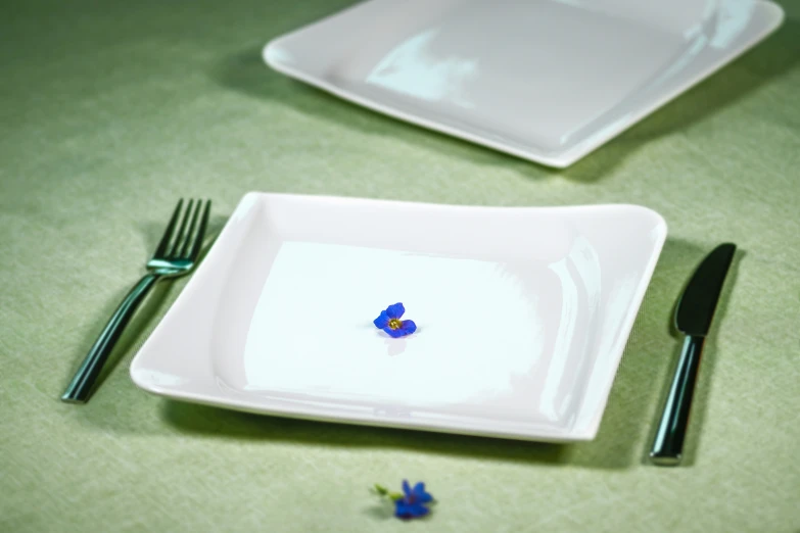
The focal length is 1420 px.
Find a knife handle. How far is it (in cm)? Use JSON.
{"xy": [677, 405], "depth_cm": 66.5}
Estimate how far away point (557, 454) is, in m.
0.650
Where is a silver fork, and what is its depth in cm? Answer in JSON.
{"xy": [157, 269], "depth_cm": 79.0}
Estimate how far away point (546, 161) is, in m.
0.840
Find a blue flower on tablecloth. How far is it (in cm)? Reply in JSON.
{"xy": [408, 500], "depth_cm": 62.6}
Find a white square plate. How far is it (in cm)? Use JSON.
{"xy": [462, 303], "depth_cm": 72.9}
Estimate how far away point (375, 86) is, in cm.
97.8
